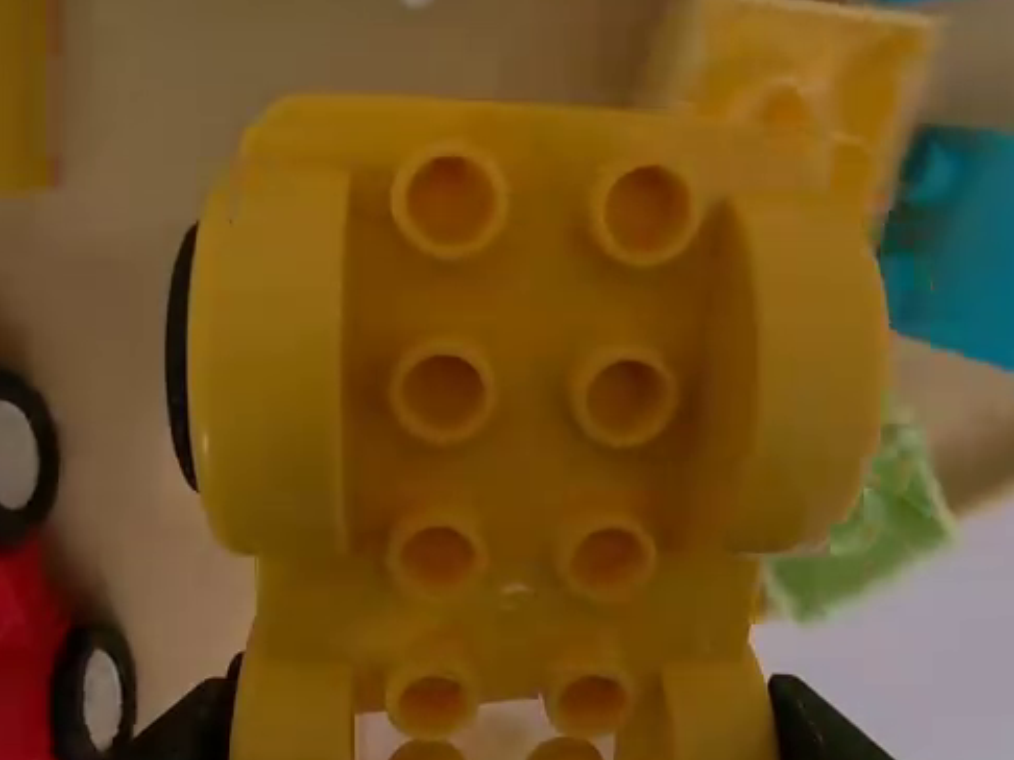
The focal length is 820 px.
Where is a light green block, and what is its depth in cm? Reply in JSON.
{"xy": [871, 529], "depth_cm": 13.6}
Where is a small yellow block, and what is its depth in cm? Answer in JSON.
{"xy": [798, 80], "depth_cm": 10.6}
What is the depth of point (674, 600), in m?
0.08
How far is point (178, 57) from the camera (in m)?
0.12
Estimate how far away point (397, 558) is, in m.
0.07
